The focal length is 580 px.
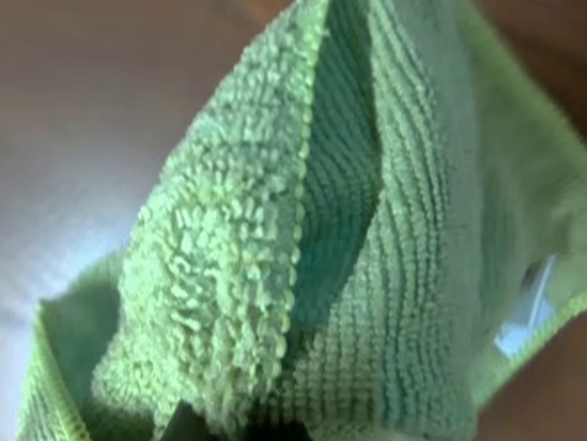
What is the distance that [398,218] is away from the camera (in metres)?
0.090

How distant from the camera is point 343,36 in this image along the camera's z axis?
99 millimetres

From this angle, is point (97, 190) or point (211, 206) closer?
point (211, 206)

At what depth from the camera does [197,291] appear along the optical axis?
0.277ft

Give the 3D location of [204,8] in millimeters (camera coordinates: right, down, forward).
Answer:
(-43, -101, 270)

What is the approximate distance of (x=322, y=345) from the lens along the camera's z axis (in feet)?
0.272

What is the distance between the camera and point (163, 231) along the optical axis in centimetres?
9.1

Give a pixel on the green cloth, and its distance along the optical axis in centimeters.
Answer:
[345, 231], 8.9 centimeters

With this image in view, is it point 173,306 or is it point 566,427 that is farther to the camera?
point 566,427

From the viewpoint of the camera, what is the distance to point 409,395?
0.086 meters

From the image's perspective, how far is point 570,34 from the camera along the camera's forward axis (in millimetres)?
251

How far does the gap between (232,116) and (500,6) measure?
0.201 m

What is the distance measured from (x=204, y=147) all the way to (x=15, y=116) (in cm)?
23.7

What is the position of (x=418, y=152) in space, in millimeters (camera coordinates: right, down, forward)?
(19, -11, 93)

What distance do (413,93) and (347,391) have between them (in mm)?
48

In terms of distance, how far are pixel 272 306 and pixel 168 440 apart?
0.074ft

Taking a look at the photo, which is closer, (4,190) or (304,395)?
(304,395)

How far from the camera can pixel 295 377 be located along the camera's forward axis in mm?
81
